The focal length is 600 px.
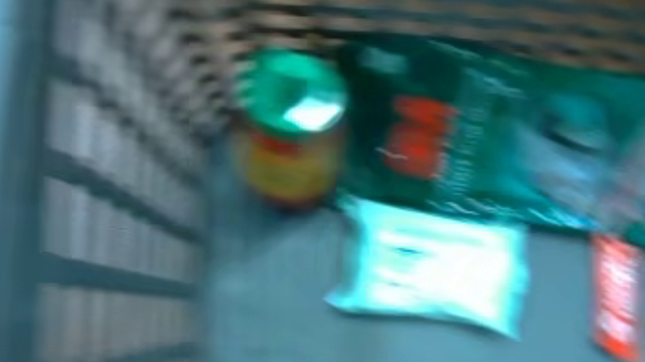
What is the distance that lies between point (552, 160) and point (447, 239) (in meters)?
0.09

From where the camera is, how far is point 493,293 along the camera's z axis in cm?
41.7

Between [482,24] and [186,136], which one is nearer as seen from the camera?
[482,24]

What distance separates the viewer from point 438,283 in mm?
413

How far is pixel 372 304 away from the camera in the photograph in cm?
41.3

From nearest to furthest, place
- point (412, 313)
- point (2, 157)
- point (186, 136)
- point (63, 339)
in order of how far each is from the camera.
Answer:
1. point (2, 157)
2. point (63, 339)
3. point (186, 136)
4. point (412, 313)

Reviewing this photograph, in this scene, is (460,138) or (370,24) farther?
(460,138)

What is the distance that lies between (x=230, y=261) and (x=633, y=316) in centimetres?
30.1

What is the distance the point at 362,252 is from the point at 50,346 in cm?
22.8

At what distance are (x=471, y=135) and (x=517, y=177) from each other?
0.05m

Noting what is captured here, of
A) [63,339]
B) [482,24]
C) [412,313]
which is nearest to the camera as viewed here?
[63,339]

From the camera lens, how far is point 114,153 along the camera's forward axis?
0.928ft

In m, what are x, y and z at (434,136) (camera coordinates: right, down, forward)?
(0.075, -0.029, 0.394)

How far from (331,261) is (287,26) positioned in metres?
0.17

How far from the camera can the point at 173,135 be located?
364 mm

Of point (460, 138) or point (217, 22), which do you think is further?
point (460, 138)

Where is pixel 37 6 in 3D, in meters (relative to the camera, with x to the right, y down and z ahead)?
(-0.091, -0.057, 0.214)

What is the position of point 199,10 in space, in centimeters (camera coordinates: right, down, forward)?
(-6.3, -9.0, 33.5)

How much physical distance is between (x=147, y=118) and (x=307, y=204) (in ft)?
0.44

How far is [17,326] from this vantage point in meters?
0.21

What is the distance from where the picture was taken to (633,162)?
1.253ft

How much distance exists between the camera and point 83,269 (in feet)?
0.83

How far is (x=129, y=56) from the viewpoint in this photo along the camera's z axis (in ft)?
0.96
